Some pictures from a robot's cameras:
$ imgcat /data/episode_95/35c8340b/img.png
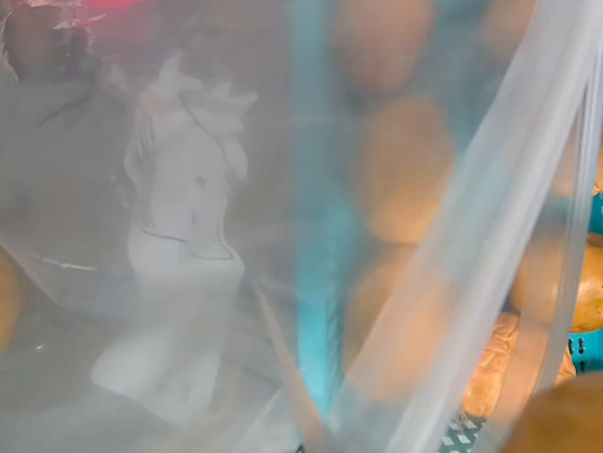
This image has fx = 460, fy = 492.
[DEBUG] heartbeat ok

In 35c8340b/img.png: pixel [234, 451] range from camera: 29.6 cm
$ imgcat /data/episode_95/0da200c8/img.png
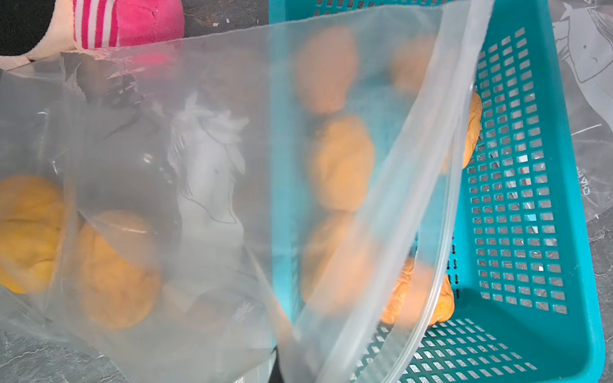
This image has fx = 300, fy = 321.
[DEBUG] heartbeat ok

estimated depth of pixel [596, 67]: 37.5 cm
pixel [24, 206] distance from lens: 25.8 cm
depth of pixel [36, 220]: 25.6 cm
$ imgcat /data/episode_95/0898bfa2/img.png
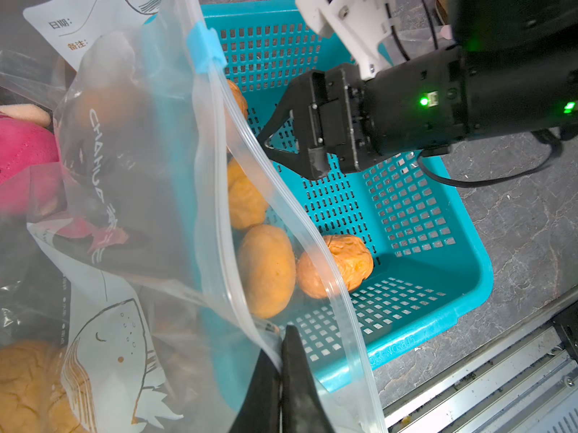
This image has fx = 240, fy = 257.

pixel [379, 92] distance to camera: 16.2 cm
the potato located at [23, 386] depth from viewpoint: 16.9 cm
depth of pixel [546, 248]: 40.0 cm
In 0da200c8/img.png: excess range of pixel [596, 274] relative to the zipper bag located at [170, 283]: 10.3 cm
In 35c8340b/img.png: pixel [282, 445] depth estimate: 29.6 cm
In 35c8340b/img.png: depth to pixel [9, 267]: 30.1 cm
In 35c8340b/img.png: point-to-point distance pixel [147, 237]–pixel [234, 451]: 13.7 cm
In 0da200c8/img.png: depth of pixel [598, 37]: 37.5 cm
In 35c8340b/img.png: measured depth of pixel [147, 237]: 30.9 cm
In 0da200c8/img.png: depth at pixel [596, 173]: 38.0 cm
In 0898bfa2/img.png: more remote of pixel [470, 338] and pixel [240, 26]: pixel [470, 338]
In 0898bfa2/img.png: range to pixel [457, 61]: 13.1 cm
